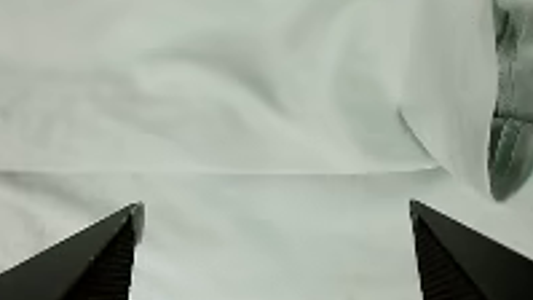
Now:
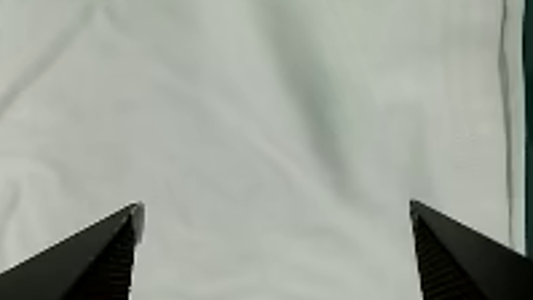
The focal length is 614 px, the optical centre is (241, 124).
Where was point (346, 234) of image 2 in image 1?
[361, 283]
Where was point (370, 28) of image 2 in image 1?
[413, 103]
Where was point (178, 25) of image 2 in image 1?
[222, 70]
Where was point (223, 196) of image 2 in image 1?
[245, 235]
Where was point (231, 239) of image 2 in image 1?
[247, 275]
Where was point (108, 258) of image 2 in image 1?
on the gripper
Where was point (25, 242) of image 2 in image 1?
[24, 253]
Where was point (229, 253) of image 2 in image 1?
[242, 287]
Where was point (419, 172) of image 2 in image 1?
hidden
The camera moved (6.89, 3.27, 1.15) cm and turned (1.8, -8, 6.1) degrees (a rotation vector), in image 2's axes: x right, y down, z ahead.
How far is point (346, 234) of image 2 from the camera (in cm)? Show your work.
In image 1: (361, 283)
Lens distortion: small
With the camera's turn undone = (361, 283) rotated by (-1.8, 8, -6.1) degrees = (473, 292)
Disparity in x = 473 - 346 = 127 px
Pixels from centre = 473 - 241 = 232 px
Depth = (focal length × move right - pixels from centre × move ahead) / disparity = (614 × 6.89 - 232 × 1.15) / 127 = (4230.46 - 266.8) / 127 = 3963.66 / 127 = 31.2 cm
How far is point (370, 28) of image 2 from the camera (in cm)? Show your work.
In image 1: (413, 103)
Lens distortion: small
With the camera's turn undone = (413, 103) rotated by (-1.8, 8, -6.1) degrees = (507, 98)
Disparity in x = 507 - 370 = 137 px
Pixels from centre = 507 - 241 = 266 px
Depth = (focal length × move right - pixels from centre × move ahead) / disparity = (614 × 6.89 - 266 × 1.15) / 137 = (4230.46 - 305.9) / 137 = 3924.56 / 137 = 28.6 cm
